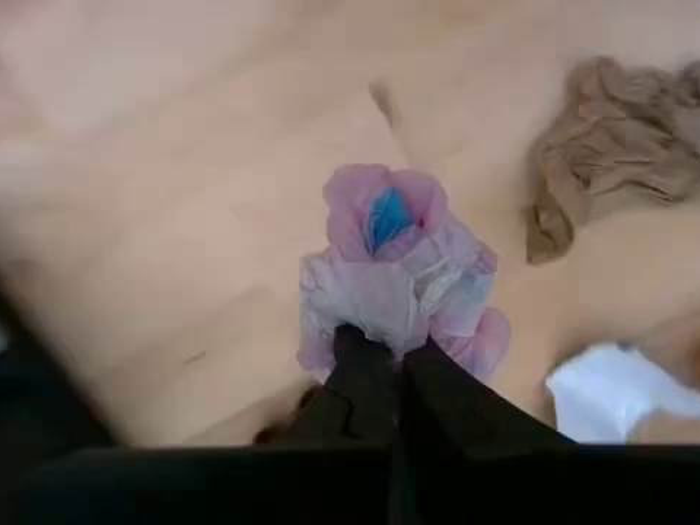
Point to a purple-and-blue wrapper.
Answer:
(393,270)

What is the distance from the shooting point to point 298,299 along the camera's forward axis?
0.20 m

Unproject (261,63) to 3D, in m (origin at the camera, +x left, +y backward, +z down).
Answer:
(0.033, -0.177, -0.074)

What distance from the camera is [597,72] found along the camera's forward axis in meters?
0.17

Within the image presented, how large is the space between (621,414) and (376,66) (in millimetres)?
164

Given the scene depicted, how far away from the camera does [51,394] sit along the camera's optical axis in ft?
0.62

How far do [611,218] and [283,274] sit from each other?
13.4 cm

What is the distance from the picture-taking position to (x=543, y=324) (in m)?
0.20

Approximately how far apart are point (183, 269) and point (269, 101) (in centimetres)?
7.8

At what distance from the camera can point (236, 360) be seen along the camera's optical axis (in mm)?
212

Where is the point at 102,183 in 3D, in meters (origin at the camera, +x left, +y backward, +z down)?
(0.101, -0.192, -0.033)

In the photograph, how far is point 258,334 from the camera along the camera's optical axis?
0.21 meters

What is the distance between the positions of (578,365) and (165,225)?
0.584ft

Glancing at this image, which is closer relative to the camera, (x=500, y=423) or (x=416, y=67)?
(x=500, y=423)

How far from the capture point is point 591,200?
0.599 ft

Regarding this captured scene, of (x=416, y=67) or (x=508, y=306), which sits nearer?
(x=416, y=67)

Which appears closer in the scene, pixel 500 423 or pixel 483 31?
pixel 500 423

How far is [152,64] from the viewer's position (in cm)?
17.8
